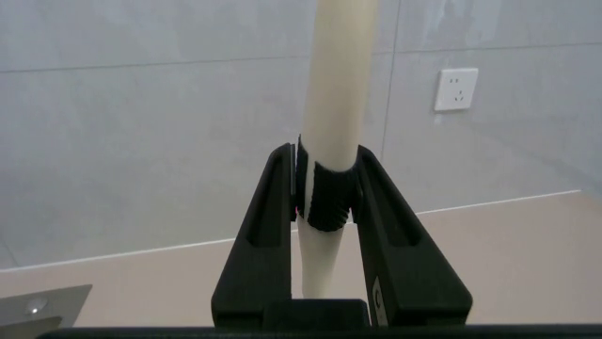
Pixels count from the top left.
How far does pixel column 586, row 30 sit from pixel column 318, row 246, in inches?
34.8 in
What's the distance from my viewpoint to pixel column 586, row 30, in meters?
0.654 m
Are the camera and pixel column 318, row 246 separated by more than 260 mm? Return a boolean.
False
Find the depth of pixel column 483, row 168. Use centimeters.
76.0 cm
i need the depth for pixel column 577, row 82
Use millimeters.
711 mm
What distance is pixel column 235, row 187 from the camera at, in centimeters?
62.4 cm
